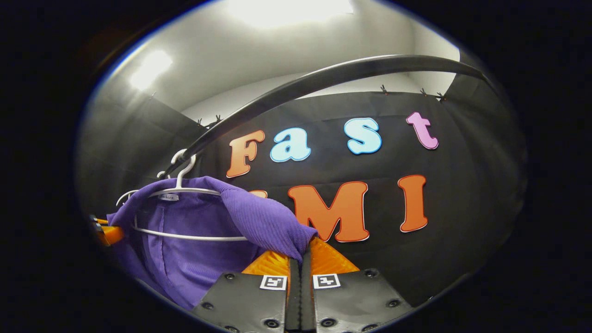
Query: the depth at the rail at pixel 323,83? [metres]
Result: approx. 0.094 metres
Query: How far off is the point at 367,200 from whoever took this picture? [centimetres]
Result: approx. 62.5 centimetres
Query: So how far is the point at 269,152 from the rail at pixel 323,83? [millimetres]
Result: approx. 806 millimetres
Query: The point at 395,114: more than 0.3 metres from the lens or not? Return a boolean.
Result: true
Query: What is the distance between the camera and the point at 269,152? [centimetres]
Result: approx. 87.7 centimetres
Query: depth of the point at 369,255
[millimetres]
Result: approx. 522 millimetres
